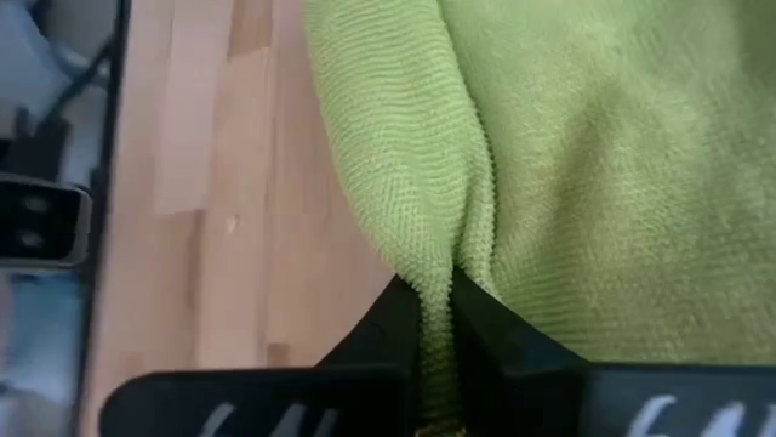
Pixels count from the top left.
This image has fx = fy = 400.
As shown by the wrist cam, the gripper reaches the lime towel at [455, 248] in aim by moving up.
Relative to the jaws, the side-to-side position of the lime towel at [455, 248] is 0.6 cm right.
